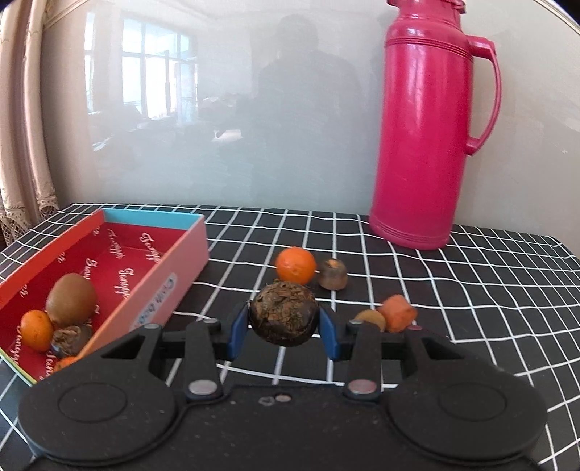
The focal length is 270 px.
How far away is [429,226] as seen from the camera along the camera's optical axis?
0.33 meters

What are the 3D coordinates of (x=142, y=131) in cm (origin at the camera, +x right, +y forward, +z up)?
(-28.8, 45.6, 23.1)

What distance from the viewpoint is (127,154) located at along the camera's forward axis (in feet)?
1.59

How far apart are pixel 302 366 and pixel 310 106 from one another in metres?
0.38

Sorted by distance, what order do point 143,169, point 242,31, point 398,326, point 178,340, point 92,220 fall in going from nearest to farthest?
point 178,340
point 398,326
point 92,220
point 242,31
point 143,169

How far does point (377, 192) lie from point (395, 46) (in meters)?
0.21

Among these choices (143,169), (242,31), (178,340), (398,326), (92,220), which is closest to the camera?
(178,340)

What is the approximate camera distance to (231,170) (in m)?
0.47

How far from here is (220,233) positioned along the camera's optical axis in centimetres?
37.6

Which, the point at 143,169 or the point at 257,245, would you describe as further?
the point at 143,169

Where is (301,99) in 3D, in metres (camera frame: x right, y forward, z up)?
(0.028, 0.394, 0.237)

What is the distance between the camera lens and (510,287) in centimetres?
25.7

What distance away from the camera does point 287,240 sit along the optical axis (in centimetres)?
36.1

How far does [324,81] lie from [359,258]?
0.28 metres

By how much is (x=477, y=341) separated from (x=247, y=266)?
0.855 feet

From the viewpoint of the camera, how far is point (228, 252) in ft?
1.10

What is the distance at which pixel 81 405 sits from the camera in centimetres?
3.9

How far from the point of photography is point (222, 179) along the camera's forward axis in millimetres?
483

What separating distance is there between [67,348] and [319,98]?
459mm

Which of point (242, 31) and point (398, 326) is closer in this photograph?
point (398, 326)

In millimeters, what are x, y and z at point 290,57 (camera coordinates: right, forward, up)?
(9, 361, 304)

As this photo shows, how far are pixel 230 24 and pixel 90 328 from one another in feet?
1.59
